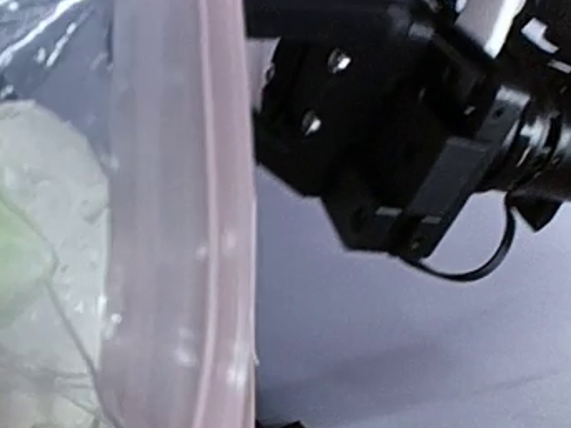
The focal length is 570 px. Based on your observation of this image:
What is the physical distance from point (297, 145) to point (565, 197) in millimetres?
126

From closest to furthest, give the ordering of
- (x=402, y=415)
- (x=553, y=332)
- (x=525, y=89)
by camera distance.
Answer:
(x=525, y=89), (x=553, y=332), (x=402, y=415)

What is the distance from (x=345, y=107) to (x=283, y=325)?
519 mm

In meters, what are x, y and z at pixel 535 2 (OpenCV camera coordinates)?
(0.076, -0.060, 0.152)

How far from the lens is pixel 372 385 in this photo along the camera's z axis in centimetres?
65.5

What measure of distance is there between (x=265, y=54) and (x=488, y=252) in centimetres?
46.4

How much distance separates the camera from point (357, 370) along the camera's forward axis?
0.653 metres

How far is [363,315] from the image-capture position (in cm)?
62.9

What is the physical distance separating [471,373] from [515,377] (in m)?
0.052

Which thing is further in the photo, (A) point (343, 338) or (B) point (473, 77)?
(A) point (343, 338)

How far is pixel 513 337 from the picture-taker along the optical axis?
0.595m

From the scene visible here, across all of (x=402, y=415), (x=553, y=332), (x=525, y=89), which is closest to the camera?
(x=525, y=89)

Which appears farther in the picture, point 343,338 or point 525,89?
point 343,338

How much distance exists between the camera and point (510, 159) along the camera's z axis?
189mm

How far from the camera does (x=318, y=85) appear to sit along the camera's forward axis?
0.533 ft

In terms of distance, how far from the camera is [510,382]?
0.615 m

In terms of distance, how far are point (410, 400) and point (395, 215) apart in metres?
0.551

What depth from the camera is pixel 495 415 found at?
2.078 feet

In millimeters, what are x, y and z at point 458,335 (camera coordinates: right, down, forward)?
(194, 135, 609)

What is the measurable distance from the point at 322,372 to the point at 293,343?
50 mm

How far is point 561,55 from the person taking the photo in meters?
0.200

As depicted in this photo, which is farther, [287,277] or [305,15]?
[287,277]

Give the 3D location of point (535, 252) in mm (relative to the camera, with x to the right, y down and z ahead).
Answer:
(260, 43, 558)
